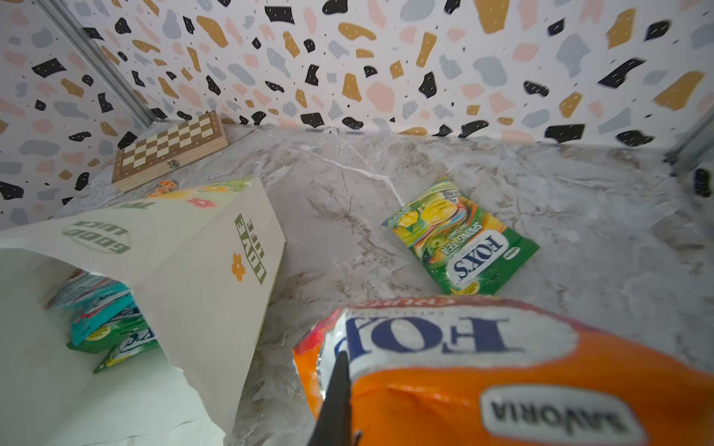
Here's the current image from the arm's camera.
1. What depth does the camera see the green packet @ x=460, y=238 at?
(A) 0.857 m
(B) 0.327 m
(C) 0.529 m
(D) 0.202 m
B
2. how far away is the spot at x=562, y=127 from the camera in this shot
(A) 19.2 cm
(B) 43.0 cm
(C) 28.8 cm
B
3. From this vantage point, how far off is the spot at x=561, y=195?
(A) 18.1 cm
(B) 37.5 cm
B
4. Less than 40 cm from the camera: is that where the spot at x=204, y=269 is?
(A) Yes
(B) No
A
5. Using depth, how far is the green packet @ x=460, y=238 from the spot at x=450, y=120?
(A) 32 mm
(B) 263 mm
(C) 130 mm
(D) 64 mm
B
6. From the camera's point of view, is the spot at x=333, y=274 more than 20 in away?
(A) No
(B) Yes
A
